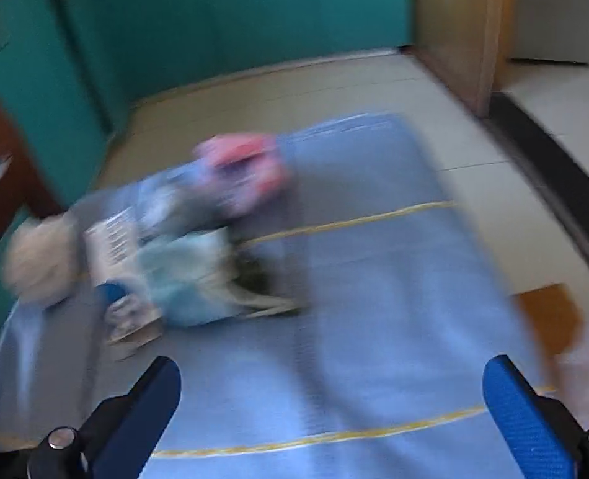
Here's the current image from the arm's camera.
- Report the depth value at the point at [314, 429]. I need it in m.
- Roughly 0.19 metres from the viewpoint.
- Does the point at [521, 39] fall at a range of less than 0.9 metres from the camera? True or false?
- False
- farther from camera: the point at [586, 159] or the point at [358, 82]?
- That would be the point at [358, 82].
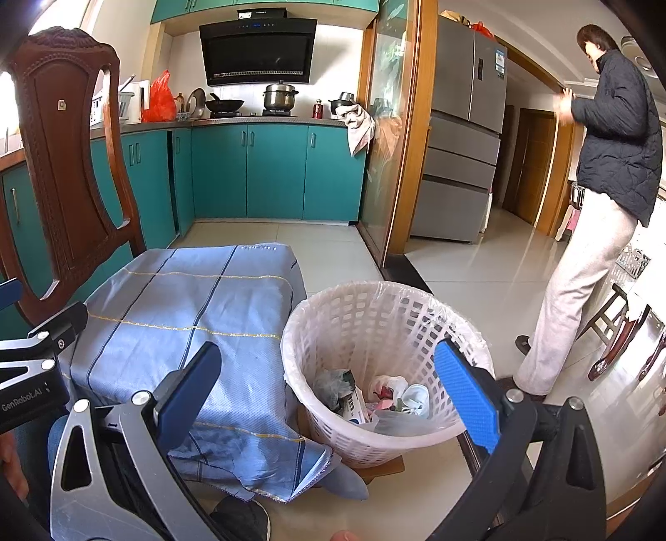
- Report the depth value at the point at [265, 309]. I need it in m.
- Roughly 0.40 metres from the viewpoint.
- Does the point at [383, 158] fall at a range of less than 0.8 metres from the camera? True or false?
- False
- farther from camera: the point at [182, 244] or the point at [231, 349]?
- That would be the point at [182, 244].
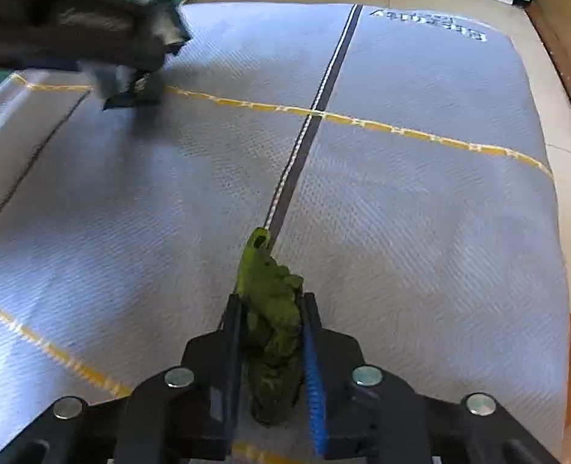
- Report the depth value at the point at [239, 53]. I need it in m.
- Roughly 0.24 metres from the viewpoint.
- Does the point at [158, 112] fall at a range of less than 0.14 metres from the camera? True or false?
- False
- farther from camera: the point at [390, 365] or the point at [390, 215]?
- That would be the point at [390, 215].
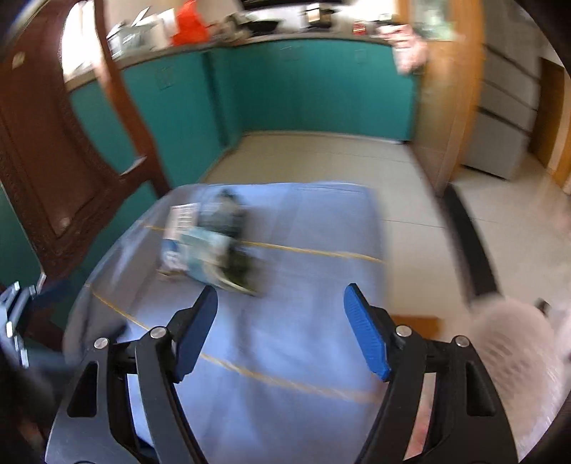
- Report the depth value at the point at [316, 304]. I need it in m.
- Roughly 0.22 metres from the viewpoint.
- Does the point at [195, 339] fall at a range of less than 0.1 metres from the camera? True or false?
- True
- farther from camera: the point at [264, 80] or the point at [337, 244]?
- That would be the point at [264, 80].
